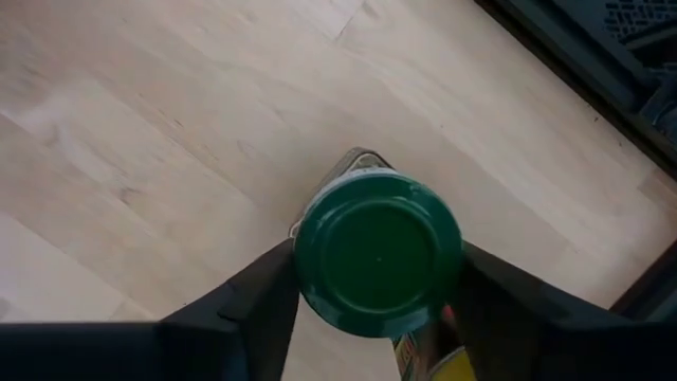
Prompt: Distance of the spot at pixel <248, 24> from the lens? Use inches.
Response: 7.1

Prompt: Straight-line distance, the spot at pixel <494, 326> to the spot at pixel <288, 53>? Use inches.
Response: 6.3

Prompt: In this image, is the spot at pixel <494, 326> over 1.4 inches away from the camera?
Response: Yes.

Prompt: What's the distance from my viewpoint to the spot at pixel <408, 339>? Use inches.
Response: 5.8

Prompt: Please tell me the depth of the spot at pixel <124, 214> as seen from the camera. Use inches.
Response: 7.7

